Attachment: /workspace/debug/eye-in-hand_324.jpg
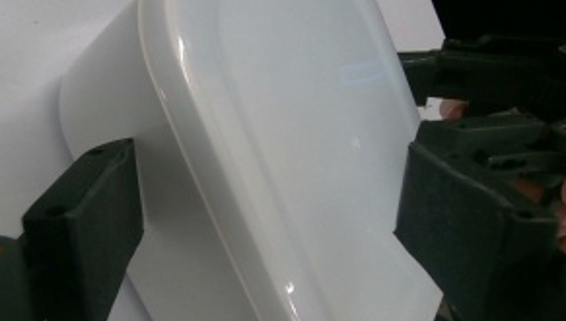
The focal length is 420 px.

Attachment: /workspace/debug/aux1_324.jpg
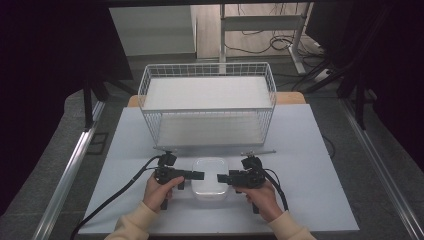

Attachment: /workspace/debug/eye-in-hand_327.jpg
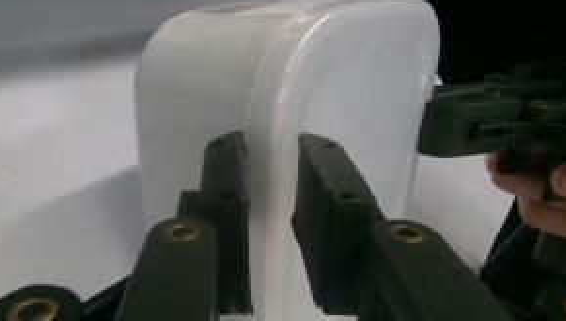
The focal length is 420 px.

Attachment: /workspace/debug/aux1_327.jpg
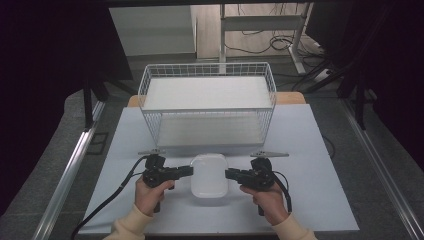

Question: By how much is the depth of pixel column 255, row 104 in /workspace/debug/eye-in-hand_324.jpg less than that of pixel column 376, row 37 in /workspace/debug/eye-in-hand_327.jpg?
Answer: 6.5 centimeters

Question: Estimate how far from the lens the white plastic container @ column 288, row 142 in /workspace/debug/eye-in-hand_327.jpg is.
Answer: 11.7 centimeters

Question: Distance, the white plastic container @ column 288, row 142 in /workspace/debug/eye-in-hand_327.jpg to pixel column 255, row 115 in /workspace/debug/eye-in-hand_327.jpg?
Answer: 1.2 centimeters

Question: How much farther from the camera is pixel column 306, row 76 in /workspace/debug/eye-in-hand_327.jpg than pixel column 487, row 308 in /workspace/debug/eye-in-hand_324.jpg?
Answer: 5.0 centimeters

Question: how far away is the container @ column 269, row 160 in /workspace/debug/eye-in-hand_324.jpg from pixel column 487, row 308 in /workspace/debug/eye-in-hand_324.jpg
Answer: 4.9 centimeters

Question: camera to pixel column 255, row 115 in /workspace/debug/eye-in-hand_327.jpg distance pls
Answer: 11.5 centimeters

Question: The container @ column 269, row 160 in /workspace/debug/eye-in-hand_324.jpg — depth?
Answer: 9.4 centimeters

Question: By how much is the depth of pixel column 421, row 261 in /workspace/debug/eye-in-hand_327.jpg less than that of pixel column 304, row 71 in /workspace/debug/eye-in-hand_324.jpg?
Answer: 4.5 centimeters

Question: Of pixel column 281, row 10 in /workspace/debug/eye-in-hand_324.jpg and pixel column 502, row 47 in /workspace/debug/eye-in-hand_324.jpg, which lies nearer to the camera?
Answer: pixel column 281, row 10 in /workspace/debug/eye-in-hand_324.jpg

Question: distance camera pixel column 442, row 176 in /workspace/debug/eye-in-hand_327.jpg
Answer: 41.8 centimeters

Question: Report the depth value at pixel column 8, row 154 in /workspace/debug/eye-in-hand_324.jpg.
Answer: 10.9 centimeters

